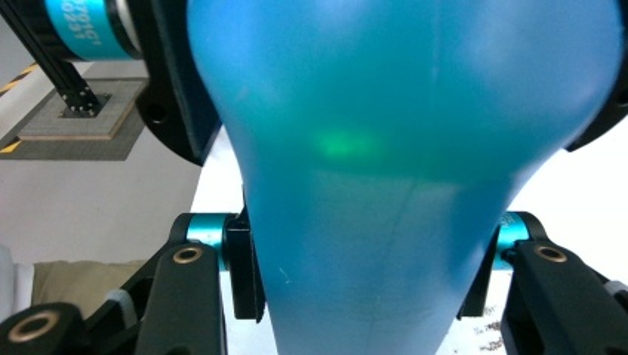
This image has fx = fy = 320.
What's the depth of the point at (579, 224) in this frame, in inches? around 10.8 in
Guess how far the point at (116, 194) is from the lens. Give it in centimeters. around 127.7 cm
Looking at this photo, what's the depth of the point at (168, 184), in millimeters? around 1306 mm
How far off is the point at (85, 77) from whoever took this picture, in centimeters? around 186.3 cm
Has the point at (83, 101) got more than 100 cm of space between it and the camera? yes
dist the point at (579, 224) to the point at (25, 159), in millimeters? around 1911 mm
